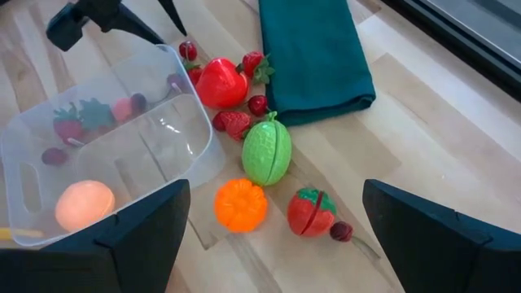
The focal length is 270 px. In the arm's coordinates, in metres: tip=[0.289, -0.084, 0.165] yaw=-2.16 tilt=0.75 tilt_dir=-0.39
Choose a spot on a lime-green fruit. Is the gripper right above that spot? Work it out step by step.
Lime-green fruit: pixel (266, 149)
Going straight down, the gripper lands at: (299, 223)
Gap right in the image ≈ -0.028 m
Gap up in the image ≈ 0.069 m
Image right, in the arm's axes = (cos(yaw), sin(yaw)) = (cos(-2.16), sin(-2.16)) = (-0.556, -0.831)
Image up, in the arm's axes = (-sin(yaw), cos(yaw)) = (0.831, -0.556)
Move = gap right × image right + gap up × image up = -0.028 × (-0.556, -0.831) + 0.069 × (0.831, -0.556) = (0.073, -0.015) m
Target = tip + move = (0.289, -0.084) + (0.073, -0.015) = (0.362, -0.099) m
Length of the move = √(0.073² + (-0.015)²) = 0.075 m
Lined up (within 0.02 m)? 0.075 ≥ 0.02, so no
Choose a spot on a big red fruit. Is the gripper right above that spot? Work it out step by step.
Big red fruit: pixel (312, 210)
Going straight down, the gripper lands at: (299, 223)
Gap right in the image ≈ 0.012 m
Gap up in the image ≈ 0.011 m
Image right, in the arm's axes = (cos(yaw), sin(yaw)) = (cos(-2.16), sin(-2.16)) = (-0.556, -0.831)
Image up, in the arm's axes = (-sin(yaw), cos(yaw)) = (0.831, -0.556)
Move = gap right × image right + gap up × image up = 0.012 × (-0.556, -0.831) + 0.011 × (0.831, -0.556) = (0.002, -0.016) m
Target = tip + move = (0.289, -0.084) + (0.002, -0.016) = (0.291, -0.100) m
Length of the move = √(0.002² + (-0.016)²) = 0.016 m
Lined up (within 0.02 m)? 0.016 < 0.02, so yes
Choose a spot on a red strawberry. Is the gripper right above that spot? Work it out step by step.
Red strawberry: pixel (236, 119)
Going straight down, the gripper lands at: (299, 223)
Gap right in the image ≈ -0.063 m
Gap up in the image ≈ 0.111 m
Image right, in the arm's axes = (cos(yaw), sin(yaw)) = (cos(-2.16), sin(-2.16)) = (-0.556, -0.831)
Image up, in the arm's axes = (-sin(yaw), cos(yaw)) = (0.831, -0.556)
Move = gap right × image right + gap up × image up = -0.063 × (-0.556, -0.831) + 0.111 × (0.831, -0.556) = (0.127, -0.009) m
Target = tip + move = (0.289, -0.084) + (0.127, -0.009) = (0.416, -0.093) m
Length of the move = √(0.127² + (-0.009)²) = 0.127 m
Lined up (within 0.02 m)? 0.127 ≥ 0.02, so no
